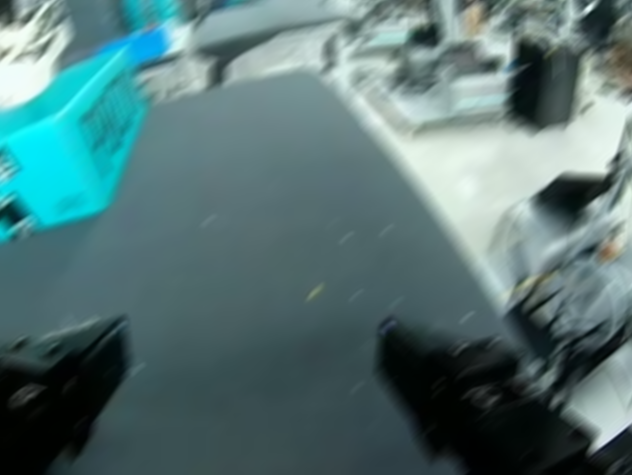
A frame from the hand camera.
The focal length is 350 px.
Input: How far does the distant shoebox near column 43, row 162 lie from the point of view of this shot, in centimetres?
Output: 34.7 cm
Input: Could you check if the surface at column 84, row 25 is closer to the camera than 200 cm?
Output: yes
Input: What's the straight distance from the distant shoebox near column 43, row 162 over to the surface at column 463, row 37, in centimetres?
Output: 227.1 cm
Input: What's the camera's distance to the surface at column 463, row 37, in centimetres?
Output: 181.9 cm
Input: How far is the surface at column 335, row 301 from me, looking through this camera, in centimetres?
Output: 30.9 cm
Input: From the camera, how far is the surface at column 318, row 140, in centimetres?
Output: 50.9 cm
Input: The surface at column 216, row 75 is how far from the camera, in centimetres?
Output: 128.3 cm
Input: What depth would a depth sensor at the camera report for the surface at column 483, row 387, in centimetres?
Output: 7.3 cm
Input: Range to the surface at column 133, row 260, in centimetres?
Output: 36.0 cm
